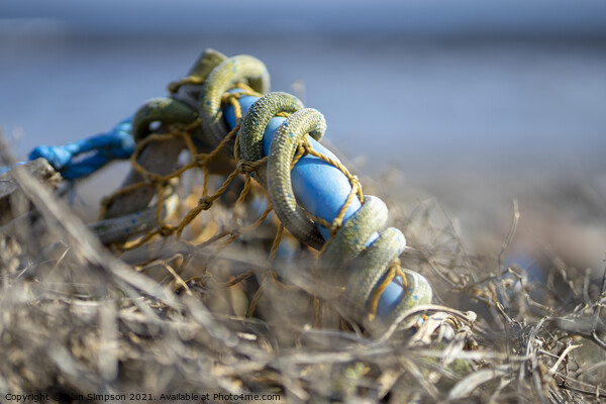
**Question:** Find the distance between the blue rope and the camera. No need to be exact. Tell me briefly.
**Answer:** Looks like 66 cm.

